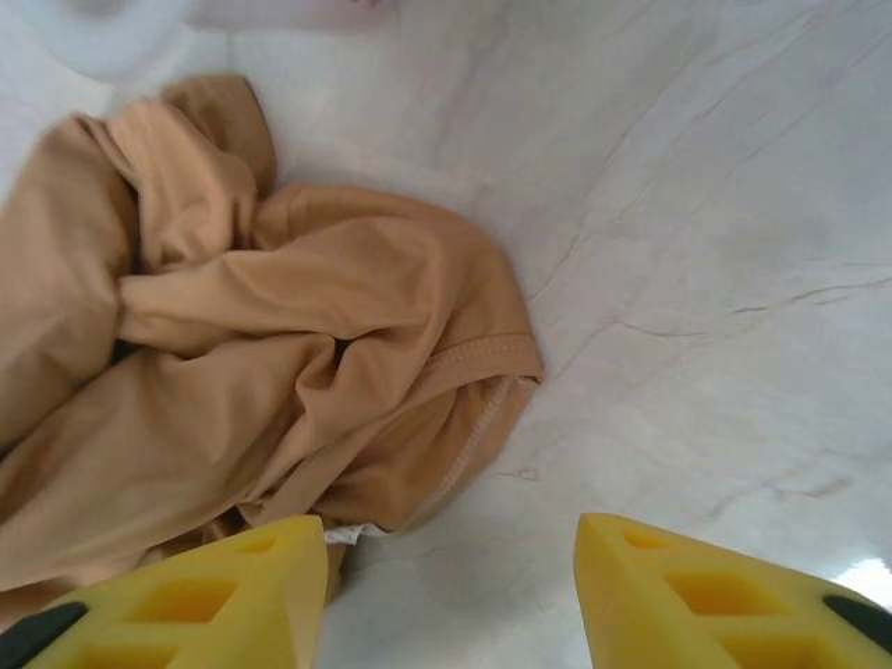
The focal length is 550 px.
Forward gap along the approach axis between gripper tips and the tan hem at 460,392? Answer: 10 cm
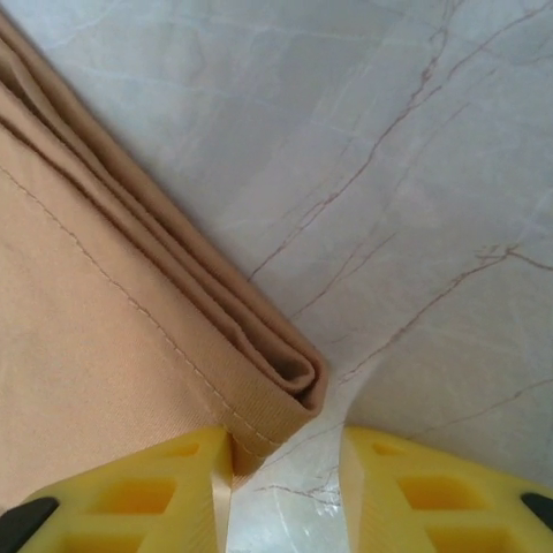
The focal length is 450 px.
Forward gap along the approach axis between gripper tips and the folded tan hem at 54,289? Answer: 3 cm
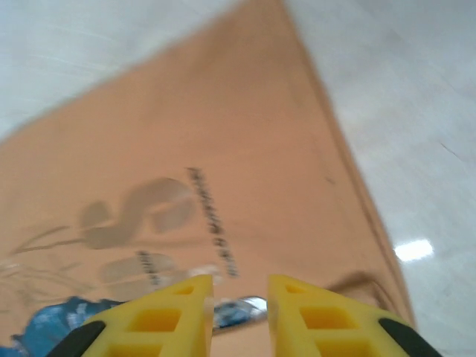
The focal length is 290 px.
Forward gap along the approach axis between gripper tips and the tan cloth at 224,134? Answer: 12 cm
